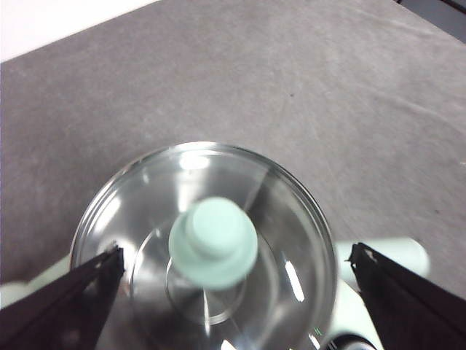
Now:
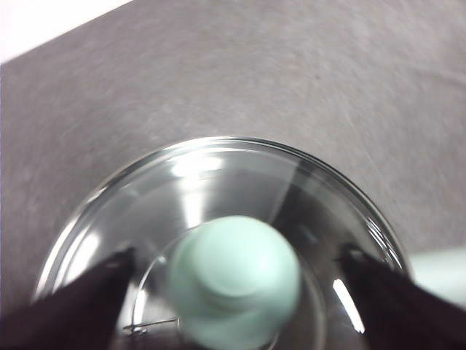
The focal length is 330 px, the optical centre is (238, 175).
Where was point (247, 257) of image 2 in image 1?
[224, 223]
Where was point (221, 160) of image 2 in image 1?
[208, 161]
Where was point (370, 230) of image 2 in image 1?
[312, 220]
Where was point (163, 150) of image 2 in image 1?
[166, 149]
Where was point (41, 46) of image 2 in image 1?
[49, 44]
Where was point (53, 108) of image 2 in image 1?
[59, 102]
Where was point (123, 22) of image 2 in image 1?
[125, 30]
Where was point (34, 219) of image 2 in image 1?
[41, 198]
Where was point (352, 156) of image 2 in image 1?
[315, 164]
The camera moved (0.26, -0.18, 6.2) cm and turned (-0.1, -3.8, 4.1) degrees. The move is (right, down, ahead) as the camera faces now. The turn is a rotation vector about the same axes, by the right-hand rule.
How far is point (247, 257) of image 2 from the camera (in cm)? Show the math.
Match in image 1: (224, 223)
Lens distortion: small
Corrected for the turn = (224, 223) rotated by (0.1, 3.8, -4.1) degrees = (249, 222)
Disparity in y = 222 − 257 = -35 px
Pixels from centre = 222 − 175 = 47 px
Depth = (focal length × move down − pixels from centre × move ahead) / disparity = (330 × (-0.18) − 47 × 6.2) / (-35) = (-59.4 − 291.4) / (-35) = -350.8 / (-35) = 10.0 cm
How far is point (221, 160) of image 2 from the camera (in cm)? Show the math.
Match in image 1: (208, 161)
Lens distortion: small
Corrected for the turn = (208, 161) rotated by (0.1, 3.8, -4.1) degrees = (229, 162)
Disparity in x = 229 − 221 = 8 px, too small to triangulate
Estimated depth ≈ 18.1 cm
